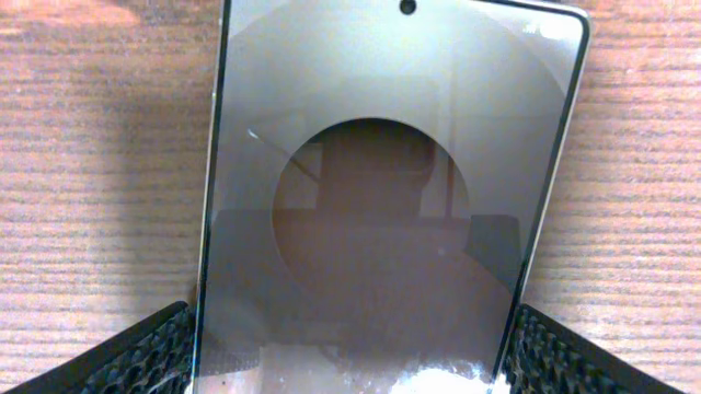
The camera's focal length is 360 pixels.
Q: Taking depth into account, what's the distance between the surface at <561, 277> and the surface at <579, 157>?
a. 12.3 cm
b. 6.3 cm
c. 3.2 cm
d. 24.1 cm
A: c. 3.2 cm
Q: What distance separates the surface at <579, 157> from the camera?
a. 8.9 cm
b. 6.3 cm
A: a. 8.9 cm
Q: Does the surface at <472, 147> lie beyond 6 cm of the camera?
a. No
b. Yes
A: b. Yes
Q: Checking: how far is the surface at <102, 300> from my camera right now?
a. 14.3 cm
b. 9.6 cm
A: b. 9.6 cm
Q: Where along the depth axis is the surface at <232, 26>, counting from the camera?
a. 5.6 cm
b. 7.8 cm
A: b. 7.8 cm
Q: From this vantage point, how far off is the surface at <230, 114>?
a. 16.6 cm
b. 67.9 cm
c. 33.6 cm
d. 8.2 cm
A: d. 8.2 cm
